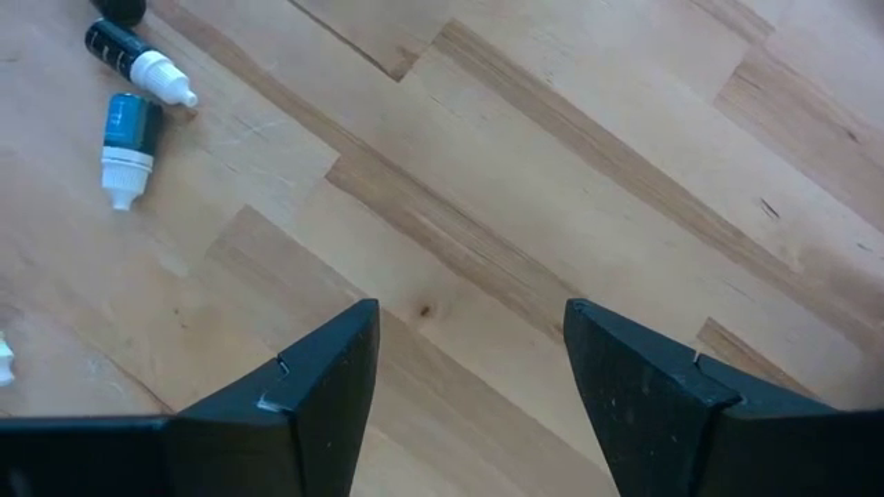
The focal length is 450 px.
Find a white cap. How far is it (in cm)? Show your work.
Location: (155, 73)
Edge pixels: (157, 96), (175, 67)
Size in pixels = √((175 - 157)² + (96 - 67)²) = 34 px
Real size ≈ 1.5 cm
Distance from the camera = focal length · real size / size in pixels = 450 · 1.5 / 34 = 19.9 cm
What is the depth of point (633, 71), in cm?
22.2
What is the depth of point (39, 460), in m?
0.034
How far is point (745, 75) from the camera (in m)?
0.226
